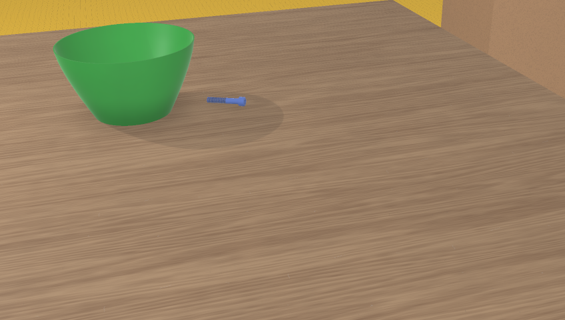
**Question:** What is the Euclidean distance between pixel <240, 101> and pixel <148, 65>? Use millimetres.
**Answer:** 149

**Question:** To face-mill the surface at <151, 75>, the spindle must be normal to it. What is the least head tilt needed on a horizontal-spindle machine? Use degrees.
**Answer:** 17

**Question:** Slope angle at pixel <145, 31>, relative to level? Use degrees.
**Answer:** 77

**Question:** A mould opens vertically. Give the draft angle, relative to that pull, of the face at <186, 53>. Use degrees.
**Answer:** 13

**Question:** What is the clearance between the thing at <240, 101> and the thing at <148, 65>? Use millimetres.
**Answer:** 38

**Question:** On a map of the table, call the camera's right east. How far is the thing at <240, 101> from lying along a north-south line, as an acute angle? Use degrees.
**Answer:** 78

